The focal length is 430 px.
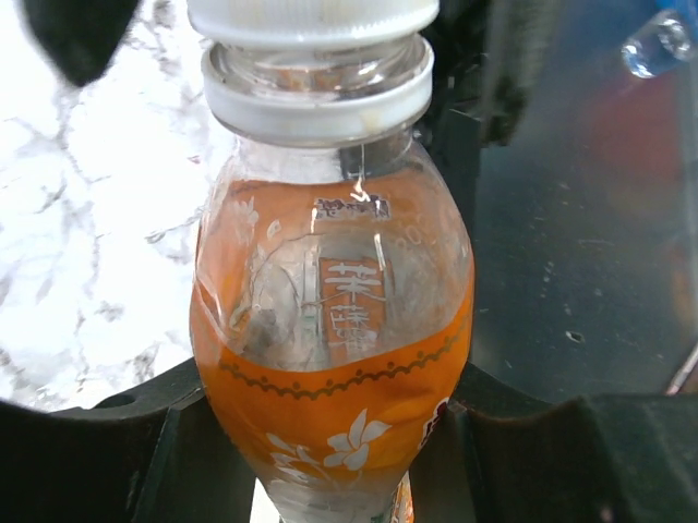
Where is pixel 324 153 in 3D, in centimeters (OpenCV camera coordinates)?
(-0.4, -1.8, 6.9)

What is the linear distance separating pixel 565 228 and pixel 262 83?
48.9 cm

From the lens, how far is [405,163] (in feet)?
0.251

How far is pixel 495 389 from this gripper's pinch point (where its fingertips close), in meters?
0.077

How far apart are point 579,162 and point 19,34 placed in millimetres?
553

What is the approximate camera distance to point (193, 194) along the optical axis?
0.330 meters

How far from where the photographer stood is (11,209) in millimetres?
282

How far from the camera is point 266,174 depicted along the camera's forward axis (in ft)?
0.232

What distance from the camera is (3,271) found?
0.275 m

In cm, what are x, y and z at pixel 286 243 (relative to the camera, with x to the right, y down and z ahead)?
(-1.0, -0.4, 6.7)

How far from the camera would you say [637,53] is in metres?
0.575

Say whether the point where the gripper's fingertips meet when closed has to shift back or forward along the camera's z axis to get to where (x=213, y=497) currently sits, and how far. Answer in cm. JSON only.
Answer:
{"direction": "back", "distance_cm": 6.9}

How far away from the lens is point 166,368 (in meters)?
0.301

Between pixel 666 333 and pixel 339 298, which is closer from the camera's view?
pixel 339 298

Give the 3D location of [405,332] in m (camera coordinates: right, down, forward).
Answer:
(0.008, 0.010, 0.067)

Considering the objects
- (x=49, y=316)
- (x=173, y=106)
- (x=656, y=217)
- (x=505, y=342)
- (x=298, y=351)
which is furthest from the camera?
(x=656, y=217)

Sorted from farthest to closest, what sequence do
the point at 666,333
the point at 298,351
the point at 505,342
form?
the point at 666,333
the point at 505,342
the point at 298,351

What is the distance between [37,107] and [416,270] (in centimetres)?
34.6

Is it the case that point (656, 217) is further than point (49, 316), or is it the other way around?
point (656, 217)

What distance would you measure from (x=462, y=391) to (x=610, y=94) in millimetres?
624

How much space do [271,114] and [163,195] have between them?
0.955 feet

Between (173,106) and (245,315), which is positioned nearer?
(245,315)

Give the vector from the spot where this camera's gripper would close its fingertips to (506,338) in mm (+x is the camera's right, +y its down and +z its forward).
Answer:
(159, 52, 271)

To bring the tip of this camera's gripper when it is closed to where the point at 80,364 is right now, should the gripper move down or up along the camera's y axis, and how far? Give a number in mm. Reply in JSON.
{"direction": "down", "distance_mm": 46}

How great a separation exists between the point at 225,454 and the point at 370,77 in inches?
3.07

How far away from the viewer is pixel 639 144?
0.562 meters

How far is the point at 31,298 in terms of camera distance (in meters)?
0.278
